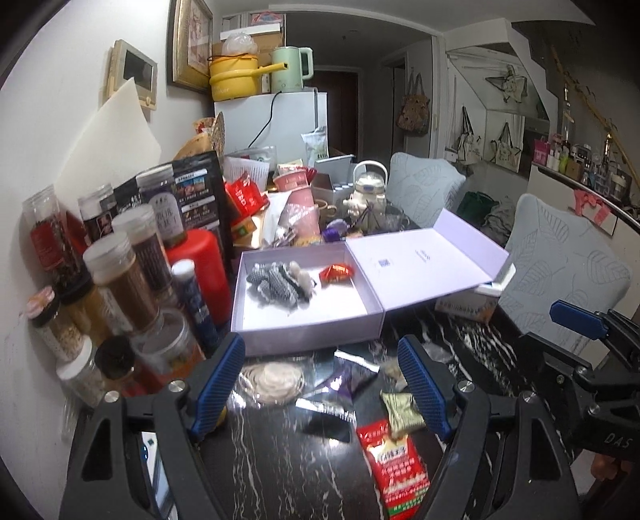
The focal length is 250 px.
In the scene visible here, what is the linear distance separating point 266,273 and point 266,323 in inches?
3.63

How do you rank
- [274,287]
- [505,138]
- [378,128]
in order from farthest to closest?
1. [378,128]
2. [505,138]
3. [274,287]

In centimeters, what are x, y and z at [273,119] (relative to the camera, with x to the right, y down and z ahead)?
(-20.0, -66.6, 92.8)

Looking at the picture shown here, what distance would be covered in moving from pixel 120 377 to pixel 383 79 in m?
3.777

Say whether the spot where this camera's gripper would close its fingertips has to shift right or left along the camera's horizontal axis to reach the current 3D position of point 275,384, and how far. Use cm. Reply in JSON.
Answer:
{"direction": "left", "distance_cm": 5.6}

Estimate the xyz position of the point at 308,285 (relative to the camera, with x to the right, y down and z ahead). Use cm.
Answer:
(-1.8, 2.7, 44.7)

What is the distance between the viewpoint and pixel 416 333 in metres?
0.379

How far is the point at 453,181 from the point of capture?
597mm

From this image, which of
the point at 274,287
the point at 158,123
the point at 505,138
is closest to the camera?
the point at 274,287

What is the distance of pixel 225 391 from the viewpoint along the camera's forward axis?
0.284 ft

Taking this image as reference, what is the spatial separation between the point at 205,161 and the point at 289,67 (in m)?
0.821

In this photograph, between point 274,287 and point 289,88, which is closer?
point 274,287

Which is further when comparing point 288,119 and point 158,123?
point 288,119

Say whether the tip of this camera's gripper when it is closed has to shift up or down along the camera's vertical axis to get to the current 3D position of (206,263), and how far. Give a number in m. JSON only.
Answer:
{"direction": "up", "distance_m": 0.046}

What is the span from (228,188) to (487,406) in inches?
19.45

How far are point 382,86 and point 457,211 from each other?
2136 millimetres

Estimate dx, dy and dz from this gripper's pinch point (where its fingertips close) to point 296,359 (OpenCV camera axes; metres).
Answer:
(-0.032, 0.096, 0.217)

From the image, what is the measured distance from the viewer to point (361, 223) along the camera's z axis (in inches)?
23.44

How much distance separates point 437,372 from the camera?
0.269 feet

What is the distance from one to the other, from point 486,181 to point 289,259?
2.403m

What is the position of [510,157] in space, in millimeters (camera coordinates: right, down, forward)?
(1947, -1146, 1731)

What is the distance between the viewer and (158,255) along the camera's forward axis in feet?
0.831

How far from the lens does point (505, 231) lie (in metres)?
1.598

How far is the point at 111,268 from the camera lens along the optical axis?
0.174 metres

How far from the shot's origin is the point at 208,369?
83 millimetres

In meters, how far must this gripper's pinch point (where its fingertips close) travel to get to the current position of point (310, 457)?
0.203
